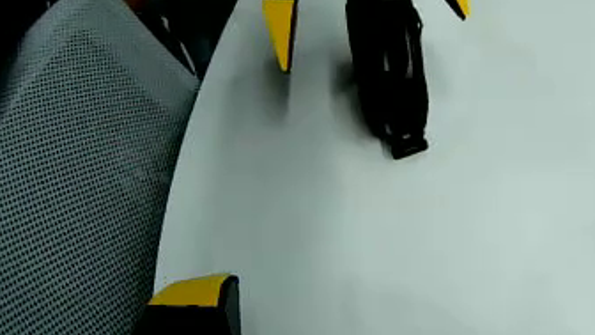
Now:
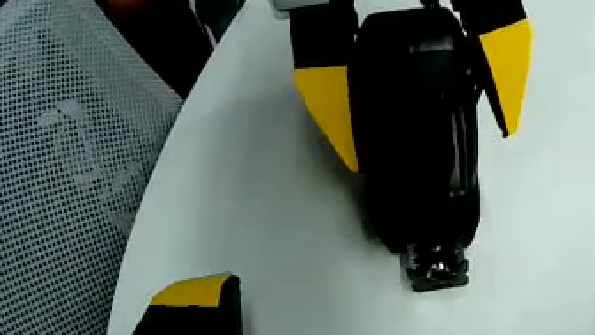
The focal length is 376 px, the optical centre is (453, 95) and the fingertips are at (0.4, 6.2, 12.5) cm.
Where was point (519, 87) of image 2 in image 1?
out of view
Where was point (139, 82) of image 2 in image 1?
[165, 76]
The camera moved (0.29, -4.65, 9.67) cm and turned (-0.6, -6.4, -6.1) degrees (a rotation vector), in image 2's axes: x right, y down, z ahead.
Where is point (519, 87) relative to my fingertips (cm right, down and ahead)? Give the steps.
Same point in image 1: out of view, so can't triangulate
Estimated depth ≈ 14.9 cm
Right of the camera = (x − centre x) × depth ÷ focal length = (519 − 453) × 14.9 ÷ 376 = 2.6 cm
Down from the camera = (y − centre y) × depth ÷ focal length = (87 − 95) × 14.9 ÷ 376 = -0.3 cm
Offset = (right, down, depth) − fingertips = (2.6, -0.3, 14.9) − (0.4, 6.2, 12.5) = (2.2, -6.5, 2.4) cm
Between the fingers? no
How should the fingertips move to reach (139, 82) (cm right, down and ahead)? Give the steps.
Same point in image 1: (165, 76)
Lens distortion: too large to triangulate
Estimated depth ≈ 20.9 cm
Right of the camera ≈ -23.6 cm
Down from the camera ≈ -1.0 cm
Offset = (right, down, depth) − fingertips = (-23.6, -1.0, 20.9) − (0.4, 6.2, 12.5) = (-24.0, -7.2, 8.4) cm
Between the fingers? no
